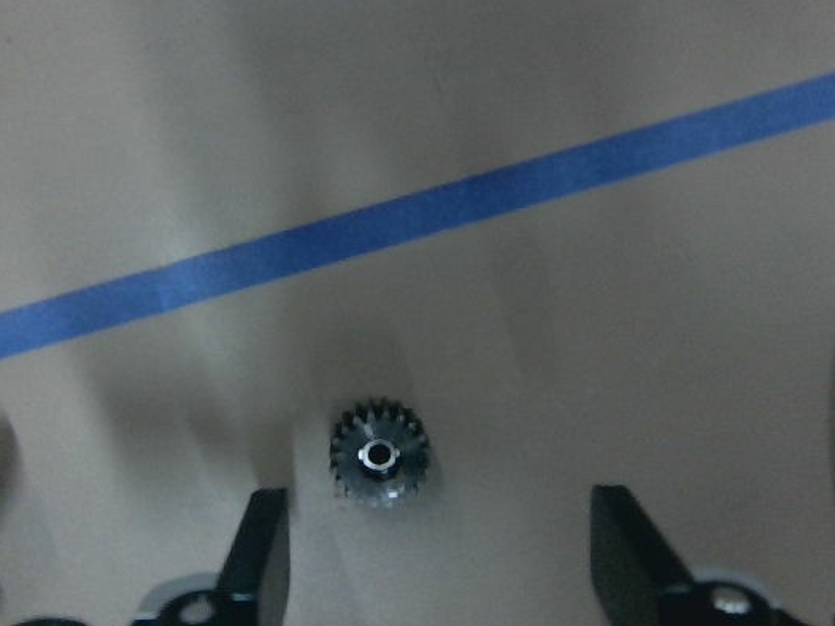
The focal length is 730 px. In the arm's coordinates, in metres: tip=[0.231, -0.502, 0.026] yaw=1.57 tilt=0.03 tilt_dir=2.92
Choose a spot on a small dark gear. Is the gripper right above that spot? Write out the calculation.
Small dark gear: pixel (378, 445)
Going straight down, the gripper lands at: (430, 486)
Error right in the picture ≈ -0.013 m
Error up in the picture ≈ 0.011 m
Picture right, in the arm's axes = (cos(yaw), sin(yaw)) = (cos(1.57), sin(1.57)) = (0.001, 1.000)
Picture up, in the arm's axes = (-sin(yaw), cos(yaw)) = (-1.000, 0.001)
Move = error right × picture right + error up × picture up = -0.013 × (0.001, 1.000) + 0.011 × (-1.000, 0.001) = (-0.011, -0.013) m
Target = tip + move = (0.231, -0.502) + (-0.011, -0.013) = (0.220, -0.515) m
Distance to move = √((-0.011)² + (-0.013)²) = 0.017 m
Lined up (within 0.02 m)? 0.017 < 0.02, so yes
